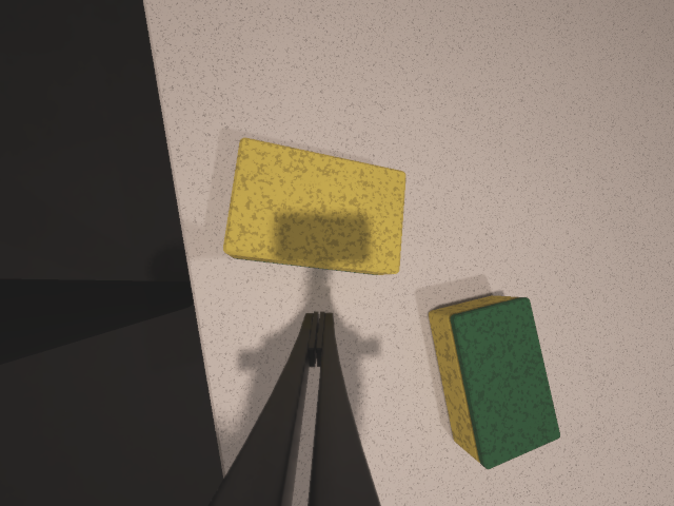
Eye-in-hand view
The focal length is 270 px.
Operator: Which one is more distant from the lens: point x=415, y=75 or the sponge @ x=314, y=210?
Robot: Point x=415, y=75, by depth.
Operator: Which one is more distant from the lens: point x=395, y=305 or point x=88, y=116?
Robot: Point x=88, y=116, by depth.
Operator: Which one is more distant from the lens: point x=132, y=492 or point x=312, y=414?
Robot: Point x=132, y=492, by depth.
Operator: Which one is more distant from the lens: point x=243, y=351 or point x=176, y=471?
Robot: Point x=176, y=471, by depth.
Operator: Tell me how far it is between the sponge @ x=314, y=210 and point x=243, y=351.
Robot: Roughly 10.3 cm.
